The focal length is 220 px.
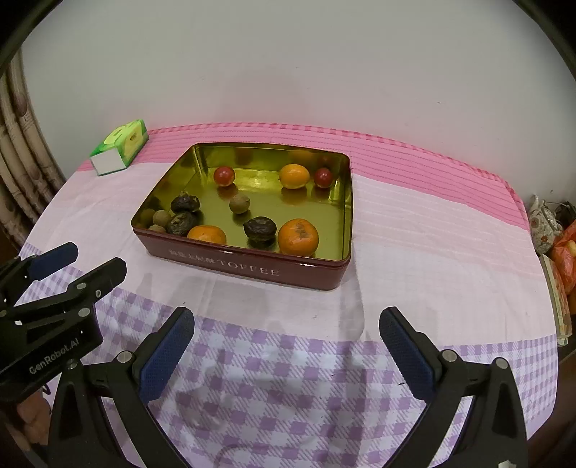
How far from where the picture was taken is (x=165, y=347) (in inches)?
2.87

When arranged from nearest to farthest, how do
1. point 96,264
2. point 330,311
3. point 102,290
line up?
point 102,290, point 330,311, point 96,264

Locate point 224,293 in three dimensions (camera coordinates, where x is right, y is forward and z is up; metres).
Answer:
(-0.062, 0.213, -0.049)

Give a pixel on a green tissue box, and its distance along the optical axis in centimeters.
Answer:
[121,146], 32.4 centimeters

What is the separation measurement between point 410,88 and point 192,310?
1.673 ft

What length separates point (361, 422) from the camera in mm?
129

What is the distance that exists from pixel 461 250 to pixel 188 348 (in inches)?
14.09

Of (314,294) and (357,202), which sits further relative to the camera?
(357,202)

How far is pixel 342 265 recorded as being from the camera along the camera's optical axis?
0.18m

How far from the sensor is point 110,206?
29.1 centimetres

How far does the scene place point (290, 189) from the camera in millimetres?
300

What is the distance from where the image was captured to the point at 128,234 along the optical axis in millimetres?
256

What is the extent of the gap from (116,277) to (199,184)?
0.22 meters

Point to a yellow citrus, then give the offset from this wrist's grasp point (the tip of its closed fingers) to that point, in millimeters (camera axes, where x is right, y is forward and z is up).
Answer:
(294, 175), offset (8, 149, 126)

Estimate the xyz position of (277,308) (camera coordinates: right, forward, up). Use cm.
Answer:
(-0.9, 20.5, -6.1)

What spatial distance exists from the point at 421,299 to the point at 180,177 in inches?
13.77

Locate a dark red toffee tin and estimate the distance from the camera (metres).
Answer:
(247,268), 0.207 metres

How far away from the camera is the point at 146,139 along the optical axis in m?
0.42

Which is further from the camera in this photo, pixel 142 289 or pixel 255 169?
pixel 255 169

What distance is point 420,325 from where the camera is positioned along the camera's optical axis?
0.19 metres
